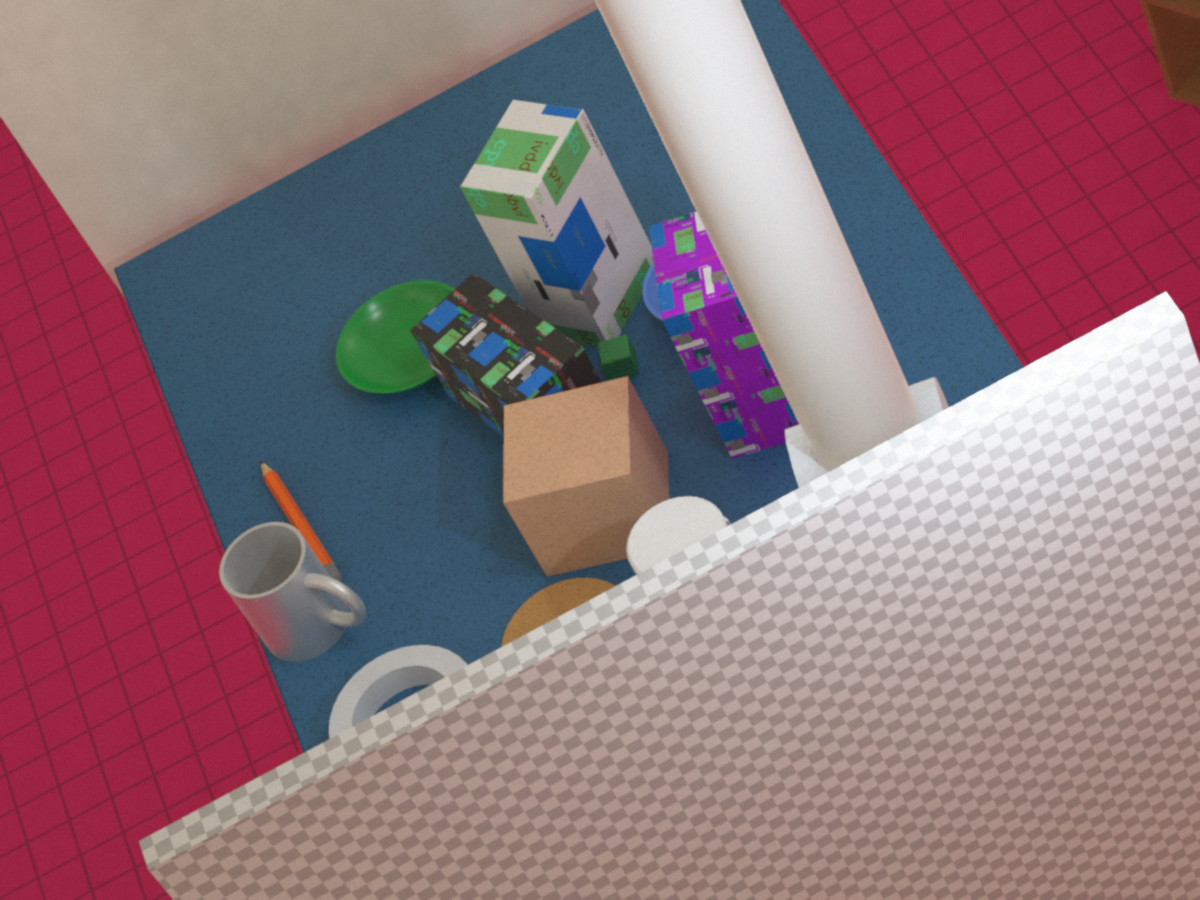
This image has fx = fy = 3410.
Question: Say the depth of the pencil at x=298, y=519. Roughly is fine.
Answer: Around 2.5 metres.

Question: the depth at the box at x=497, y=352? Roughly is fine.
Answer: Around 2.5 metres.

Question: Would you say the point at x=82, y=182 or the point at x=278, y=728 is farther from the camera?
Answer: The point at x=278, y=728.

